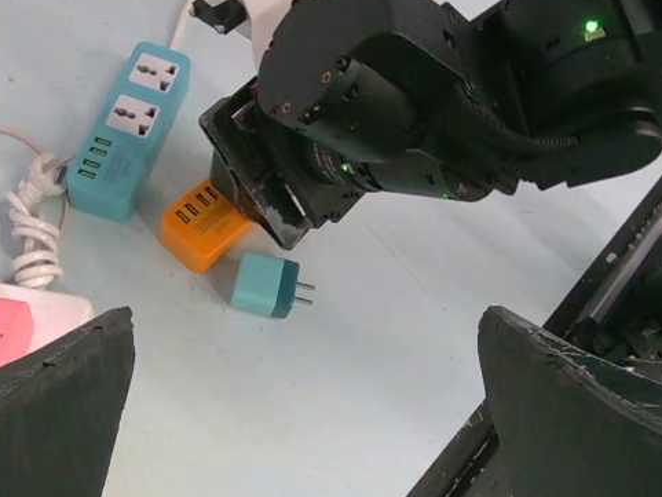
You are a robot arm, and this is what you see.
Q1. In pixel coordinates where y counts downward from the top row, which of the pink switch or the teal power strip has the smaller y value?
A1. The teal power strip

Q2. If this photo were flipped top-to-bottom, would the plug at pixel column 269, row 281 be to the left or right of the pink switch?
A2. Right

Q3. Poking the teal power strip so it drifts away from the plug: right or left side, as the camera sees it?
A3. Right

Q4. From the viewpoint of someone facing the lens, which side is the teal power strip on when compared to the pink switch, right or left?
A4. Left

